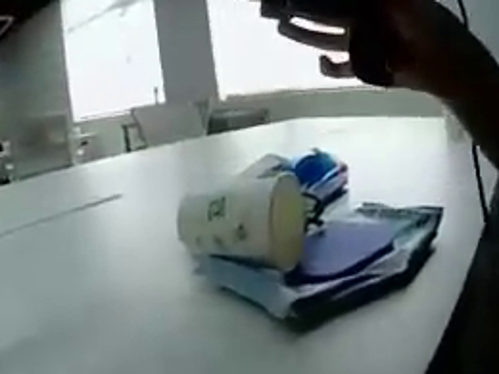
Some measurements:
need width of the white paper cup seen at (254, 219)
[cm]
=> 6.0 cm.
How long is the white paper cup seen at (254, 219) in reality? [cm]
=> 10.2 cm.
